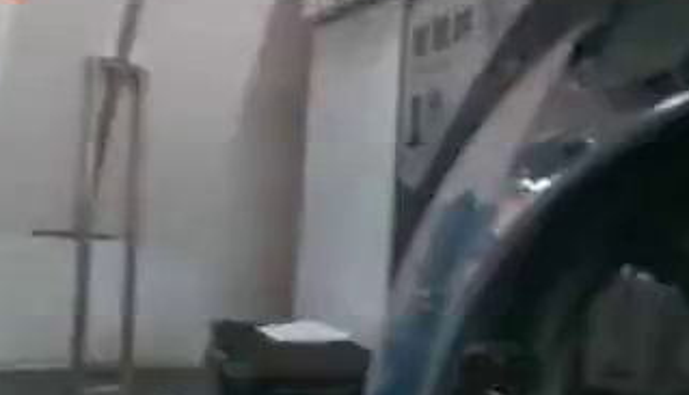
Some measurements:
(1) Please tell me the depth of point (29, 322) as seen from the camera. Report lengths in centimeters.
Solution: Maybe 311.6 cm.
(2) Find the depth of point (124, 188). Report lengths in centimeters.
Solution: It's 156.8 cm away.
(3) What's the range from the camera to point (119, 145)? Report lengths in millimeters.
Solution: 1544 mm, roughly.
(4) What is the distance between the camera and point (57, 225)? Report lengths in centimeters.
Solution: It's 147.7 cm away.
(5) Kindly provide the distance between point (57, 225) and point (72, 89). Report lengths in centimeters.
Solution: Around 28.6 cm.
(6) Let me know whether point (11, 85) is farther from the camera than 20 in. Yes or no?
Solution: Yes.
